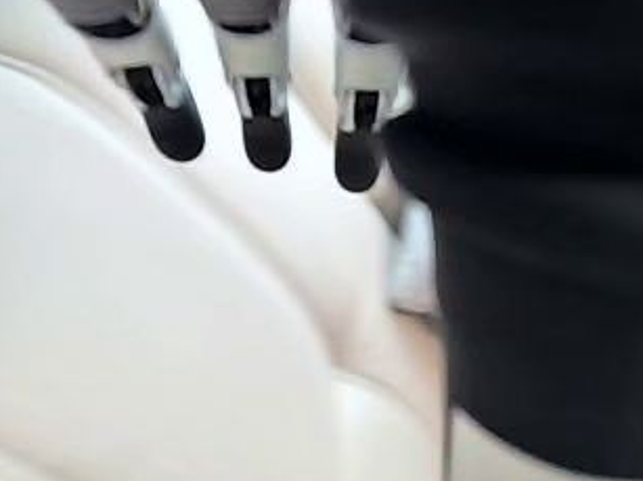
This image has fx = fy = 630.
Input: Guess how far the point at (116, 59) is from the lens. I need it in centimeters. Leave out the unit.
Output: 13.9
Input: Give the depth of the point at (176, 113) relative to the camera. I need it in centimeters. Leave out the unit.
Output: 16.4
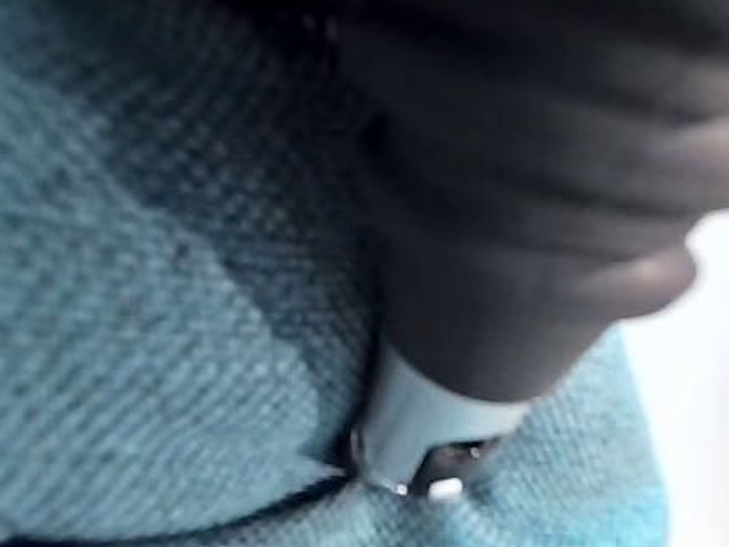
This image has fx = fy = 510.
Input: Guess how far the point at (88, 22) is from the lens. I need it in centimeters. Leave out the unit.
Output: 6.3
Input: Give the depth of the point at (475, 286) relative to the camera. I need it in centimeters. Leave out the unit.
Output: 6.5
